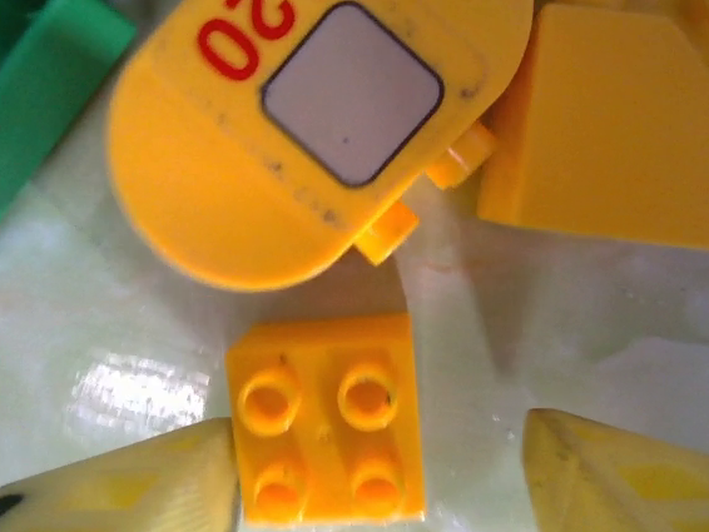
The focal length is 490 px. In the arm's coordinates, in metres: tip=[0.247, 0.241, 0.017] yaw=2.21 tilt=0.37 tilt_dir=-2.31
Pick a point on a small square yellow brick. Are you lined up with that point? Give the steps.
Small square yellow brick: at (325, 422)
Where the gripper would land: (384, 437)
Offset right in the image ≈ -0.008 m
Offset up in the image ≈ 0.009 m
Image right, in the arm's axes = (cos(yaw), sin(yaw)) = (cos(2.21), sin(2.21)) = (-0.597, 0.803)
Image up, in the arm's axes = (-sin(yaw), cos(yaw)) = (-0.803, -0.597)
Move = offset right · image right + offset up · image up = -0.008 · (-0.597, 0.803) + 0.009 · (-0.803, -0.597) = (-0.002, -0.012) m
New position = tip + move = (0.247, 0.241) + (-0.002, -0.012) = (0.245, 0.229) m
Length of the move = √((-0.002)² + (-0.012)²) = 0.012 m
Lined up (within 0.02 m)? 0.012 < 0.02, so yes
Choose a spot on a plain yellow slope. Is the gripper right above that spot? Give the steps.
Plain yellow slope: at (628, 133)
Where the gripper would land: (384, 437)
Offset right in the image ≈ 0.034 m
Offset up in the image ≈ 0.053 m
Image right, in the arm's axes = (cos(yaw), sin(yaw)) = (cos(2.21), sin(2.21)) = (-0.597, 0.803)
Image up, in the arm's axes = (-sin(yaw), cos(yaw)) = (-0.803, -0.597)
Move = offset right · image right + offset up · image up = 0.034 · (-0.597, 0.803) + 0.053 · (-0.803, -0.597) = (-0.063, -0.004) m
New position = tip + move = (0.247, 0.241) + (-0.063, -0.004) = (0.184, 0.237) m
Length of the move = √((-0.063)² + (-0.004)²) = 0.063 m
Lined up (within 0.02 m)? 0.063 ≥ 0.02, so no
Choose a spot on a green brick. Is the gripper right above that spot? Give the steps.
Green brick: at (21, 83)
Where the gripper would land: (384, 437)
Offset right in the image ≈ -0.054 m
Offset up in the image ≈ 0.064 m
Image right, in the arm's axes = (cos(yaw), sin(yaw)) = (cos(2.21), sin(2.21)) = (-0.597, 0.803)
Image up, in the arm's axes = (-sin(yaw), cos(yaw)) = (-0.803, -0.597)
Move = offset right · image right + offset up · image up = -0.054 · (-0.597, 0.803) + 0.064 · (-0.803, -0.597) = (-0.019, -0.082) m
New position = tip + move = (0.247, 0.241) + (-0.019, -0.082) = (0.228, 0.159) m
Length of the move = √((-0.019)² + (-0.082)²) = 0.084 m
Lined up (within 0.02 m)? 0.084 ≥ 0.02, so no
